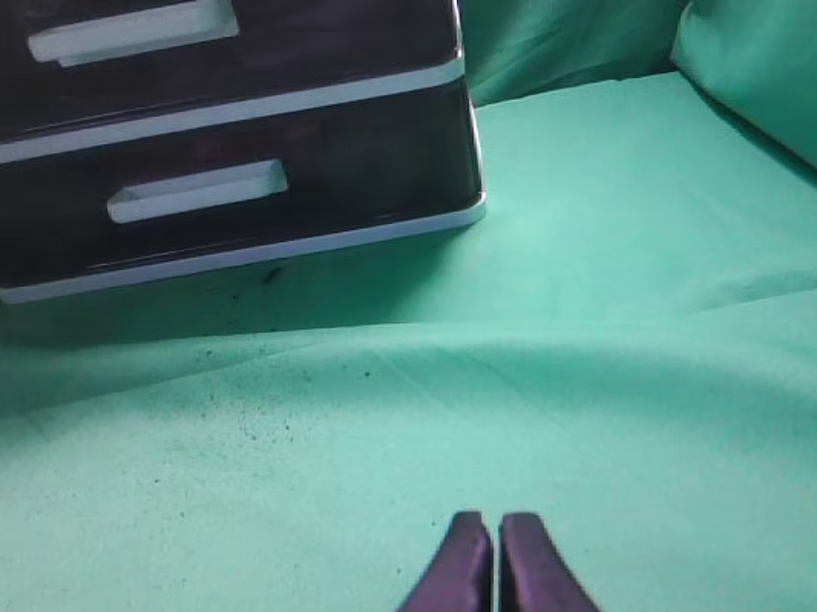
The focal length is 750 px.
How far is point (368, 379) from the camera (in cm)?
38.7
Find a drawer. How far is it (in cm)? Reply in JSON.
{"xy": [383, 167], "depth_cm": 47.7}
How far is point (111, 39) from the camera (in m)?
0.410
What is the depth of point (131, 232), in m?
0.485
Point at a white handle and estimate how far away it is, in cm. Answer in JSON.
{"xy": [247, 183], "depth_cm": 45.4}
